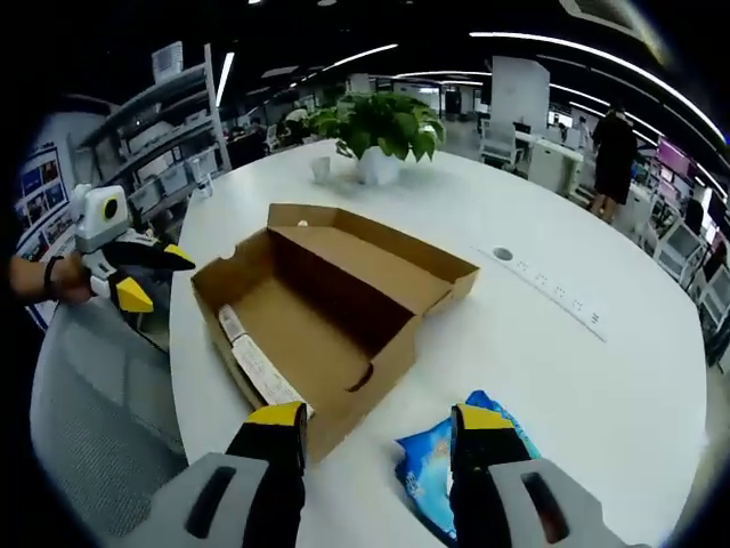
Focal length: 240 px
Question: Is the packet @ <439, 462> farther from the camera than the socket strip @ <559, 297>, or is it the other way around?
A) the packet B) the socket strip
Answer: B

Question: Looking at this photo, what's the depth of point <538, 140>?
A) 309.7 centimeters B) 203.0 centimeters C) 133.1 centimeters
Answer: B

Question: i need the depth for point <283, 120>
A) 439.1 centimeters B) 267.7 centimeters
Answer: A

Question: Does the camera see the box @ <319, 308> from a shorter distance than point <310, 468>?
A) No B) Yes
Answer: A

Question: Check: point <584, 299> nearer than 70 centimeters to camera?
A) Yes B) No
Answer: A

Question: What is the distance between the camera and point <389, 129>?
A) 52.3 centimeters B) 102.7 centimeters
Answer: A

